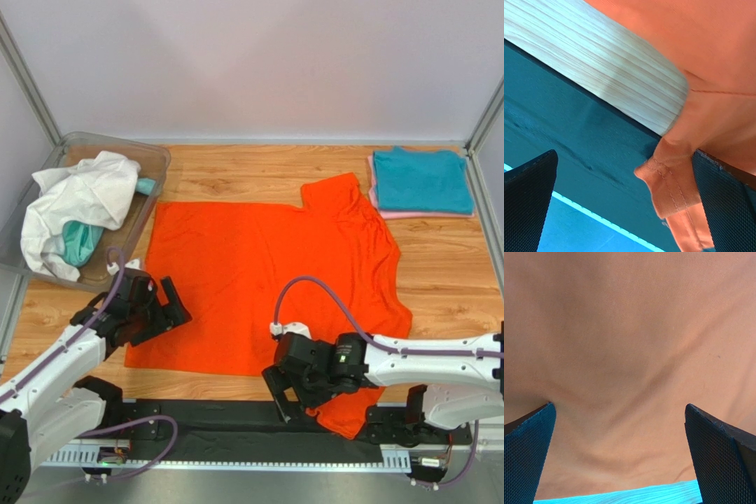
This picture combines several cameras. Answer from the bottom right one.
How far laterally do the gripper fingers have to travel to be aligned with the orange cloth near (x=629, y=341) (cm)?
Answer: 0.7cm right
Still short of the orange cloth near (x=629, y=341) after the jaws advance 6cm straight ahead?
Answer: No
